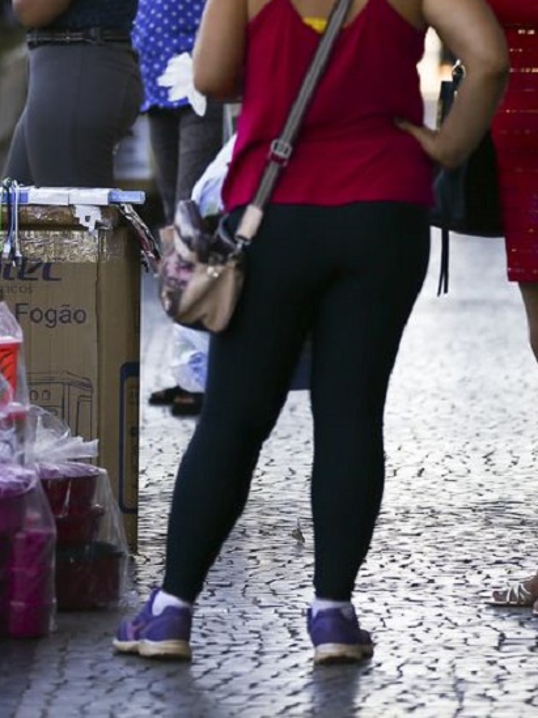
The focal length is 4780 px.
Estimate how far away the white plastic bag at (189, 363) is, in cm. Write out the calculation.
Edge pixels: (192, 328), (186, 392)
Physical size ≈ 19.7 cm
Apparent size = sqrt((192 - 186)^2 + (392 - 328)^2) = 64 px
Depth = focal length * physical size / apparent size = 4780 * 19.7 / 64 = 1471.3 cm
